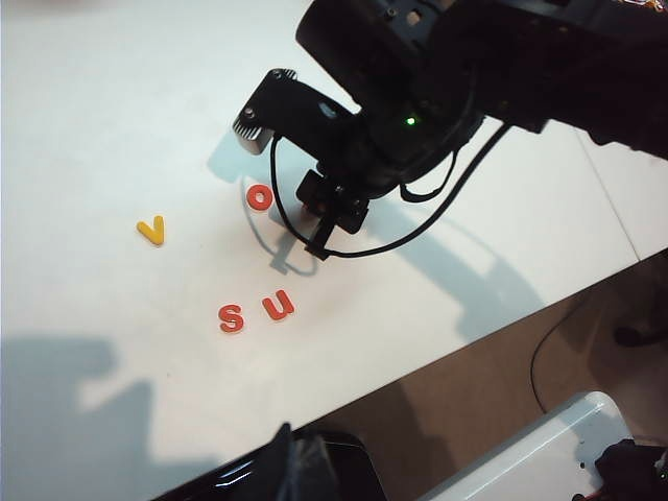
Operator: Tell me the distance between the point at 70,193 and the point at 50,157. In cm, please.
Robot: Around 4 cm.
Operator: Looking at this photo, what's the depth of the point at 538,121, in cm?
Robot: Somewhere near 23 cm.
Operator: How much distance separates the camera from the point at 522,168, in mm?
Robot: Close to 584 mm.
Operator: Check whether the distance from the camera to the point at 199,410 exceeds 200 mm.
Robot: Yes.
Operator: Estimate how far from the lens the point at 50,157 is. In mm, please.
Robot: It's about 403 mm away.
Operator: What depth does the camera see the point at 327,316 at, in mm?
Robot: I'd say 446 mm.
